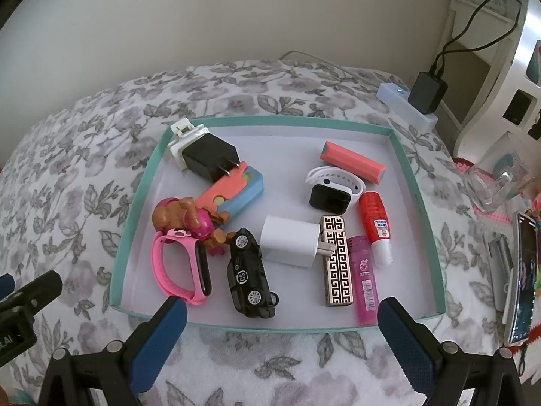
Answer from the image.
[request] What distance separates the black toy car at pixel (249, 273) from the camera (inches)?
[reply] 6.6 in
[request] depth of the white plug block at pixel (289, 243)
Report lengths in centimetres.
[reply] 16.9 cm
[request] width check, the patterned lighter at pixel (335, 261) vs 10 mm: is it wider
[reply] yes
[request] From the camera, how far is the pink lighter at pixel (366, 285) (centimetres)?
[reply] 18.5 cm
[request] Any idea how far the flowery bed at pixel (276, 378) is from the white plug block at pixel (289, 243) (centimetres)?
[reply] 11.2 cm
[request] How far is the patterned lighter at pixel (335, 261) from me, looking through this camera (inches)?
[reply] 7.4 in
